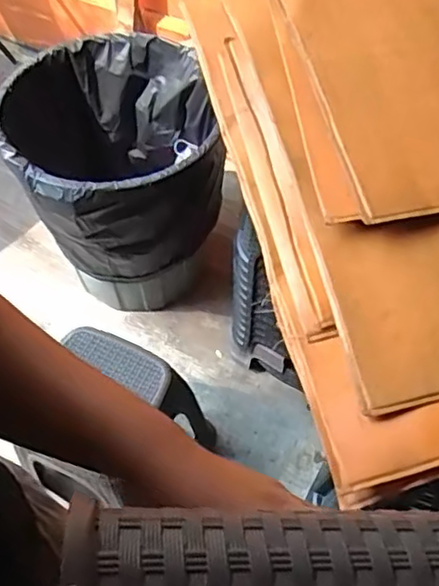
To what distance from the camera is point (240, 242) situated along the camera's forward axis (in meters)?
1.237

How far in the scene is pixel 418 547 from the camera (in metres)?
0.286

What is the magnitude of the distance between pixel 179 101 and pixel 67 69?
0.896 feet

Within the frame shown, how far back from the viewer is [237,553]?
27.0cm

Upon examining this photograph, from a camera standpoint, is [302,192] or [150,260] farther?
[150,260]

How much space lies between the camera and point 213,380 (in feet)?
5.352

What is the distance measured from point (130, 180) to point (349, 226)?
0.597 m

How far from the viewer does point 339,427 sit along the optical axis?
67.3 centimetres

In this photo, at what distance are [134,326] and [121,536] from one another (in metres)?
1.434

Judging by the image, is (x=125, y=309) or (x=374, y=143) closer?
(x=374, y=143)

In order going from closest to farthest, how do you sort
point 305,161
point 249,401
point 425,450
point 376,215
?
1. point 425,450
2. point 376,215
3. point 305,161
4. point 249,401

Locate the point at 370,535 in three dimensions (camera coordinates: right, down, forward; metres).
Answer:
(0.074, 0.119, 0.287)

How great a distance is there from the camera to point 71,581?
0.811 ft

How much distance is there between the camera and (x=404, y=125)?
2.323 feet

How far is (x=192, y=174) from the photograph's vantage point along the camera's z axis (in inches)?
50.98

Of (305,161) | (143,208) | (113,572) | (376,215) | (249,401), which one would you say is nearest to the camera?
(113,572)

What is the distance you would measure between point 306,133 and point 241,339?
0.833 meters

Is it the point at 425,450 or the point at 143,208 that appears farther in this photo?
the point at 143,208

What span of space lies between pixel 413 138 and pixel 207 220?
714 millimetres

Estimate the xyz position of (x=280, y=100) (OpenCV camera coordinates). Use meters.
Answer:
(0.085, -0.270, 0.823)

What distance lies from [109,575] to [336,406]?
1.513 feet

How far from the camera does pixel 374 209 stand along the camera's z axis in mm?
698

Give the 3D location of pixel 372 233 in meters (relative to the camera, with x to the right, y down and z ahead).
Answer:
(0.188, -0.073, 0.720)
